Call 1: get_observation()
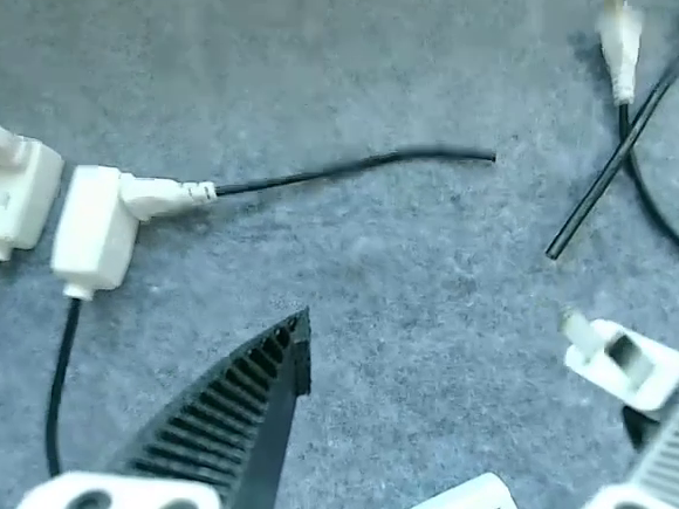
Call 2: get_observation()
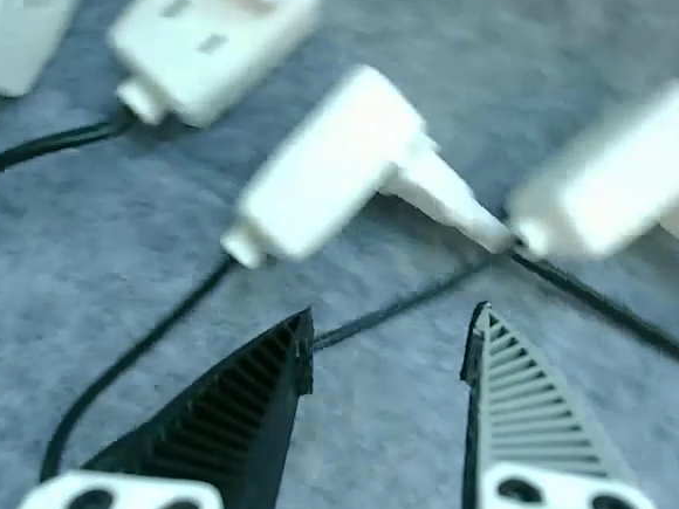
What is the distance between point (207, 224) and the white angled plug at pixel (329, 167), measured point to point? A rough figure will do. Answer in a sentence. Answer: That's roughly 5 cm.
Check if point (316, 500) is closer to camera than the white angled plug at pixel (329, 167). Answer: no
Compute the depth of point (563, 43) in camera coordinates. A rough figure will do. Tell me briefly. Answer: Approximately 16 cm.
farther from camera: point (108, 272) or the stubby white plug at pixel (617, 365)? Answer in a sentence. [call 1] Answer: Point (108, 272) is more distant.
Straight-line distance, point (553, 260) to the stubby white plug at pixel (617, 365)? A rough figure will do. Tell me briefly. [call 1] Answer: Close to 12 cm.
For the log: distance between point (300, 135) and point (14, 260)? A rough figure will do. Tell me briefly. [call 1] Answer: Just about 15 cm.
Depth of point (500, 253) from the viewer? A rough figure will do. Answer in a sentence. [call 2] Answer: I'd say 15 cm.
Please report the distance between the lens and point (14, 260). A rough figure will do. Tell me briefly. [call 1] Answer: Somewhere near 25 cm.
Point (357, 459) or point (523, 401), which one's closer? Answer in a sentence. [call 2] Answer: Point (523, 401) is closest.
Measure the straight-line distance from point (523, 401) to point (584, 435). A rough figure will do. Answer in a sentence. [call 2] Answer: My estimate is 1 cm.
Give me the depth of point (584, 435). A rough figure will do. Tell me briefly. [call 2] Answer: 9 cm.
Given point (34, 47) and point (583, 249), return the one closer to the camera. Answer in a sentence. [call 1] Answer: Point (583, 249) is nearer.
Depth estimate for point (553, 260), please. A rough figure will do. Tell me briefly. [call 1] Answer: Estimated at 22 cm.
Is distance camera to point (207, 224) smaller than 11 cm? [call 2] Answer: no
